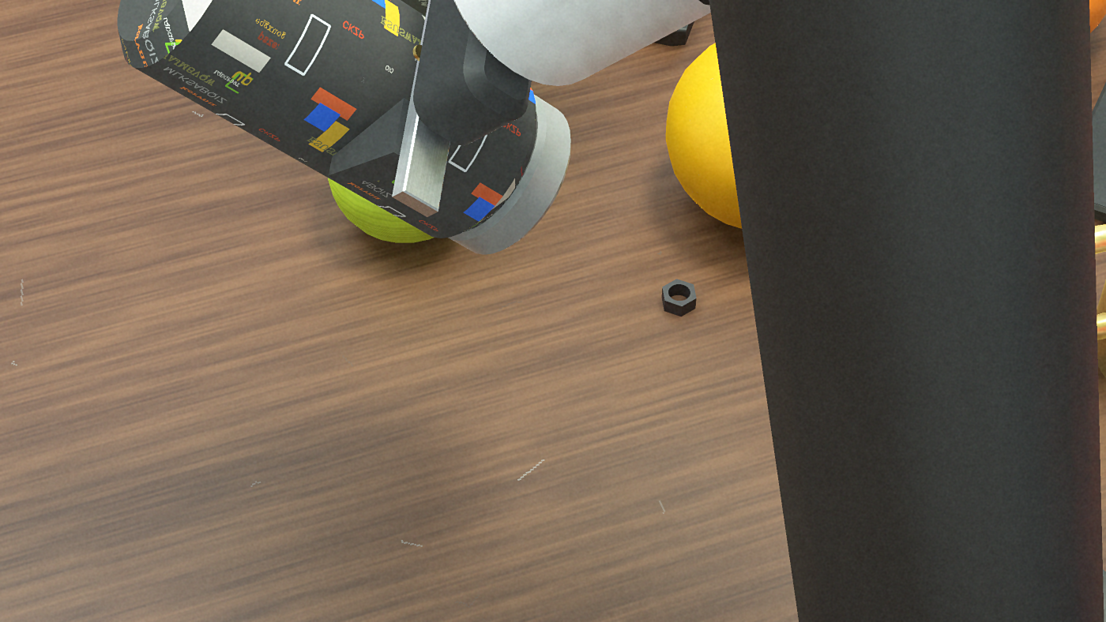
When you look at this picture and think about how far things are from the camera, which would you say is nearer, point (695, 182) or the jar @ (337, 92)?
jar @ (337, 92)
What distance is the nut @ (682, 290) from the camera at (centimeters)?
86.4
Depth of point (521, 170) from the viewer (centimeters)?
69.1
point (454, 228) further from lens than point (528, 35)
yes
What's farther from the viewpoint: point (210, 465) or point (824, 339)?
point (210, 465)
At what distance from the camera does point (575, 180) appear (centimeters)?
90.9
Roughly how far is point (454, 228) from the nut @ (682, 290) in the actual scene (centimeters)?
18.8
